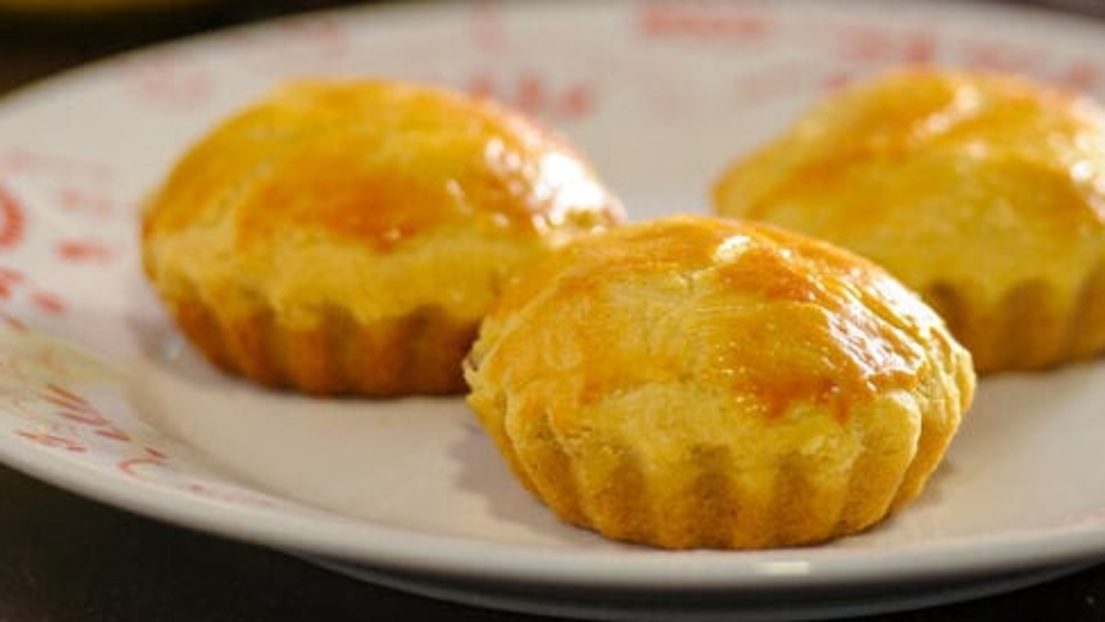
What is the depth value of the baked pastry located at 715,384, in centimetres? about 50.5 cm
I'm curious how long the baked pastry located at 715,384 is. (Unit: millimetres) about 64 mm
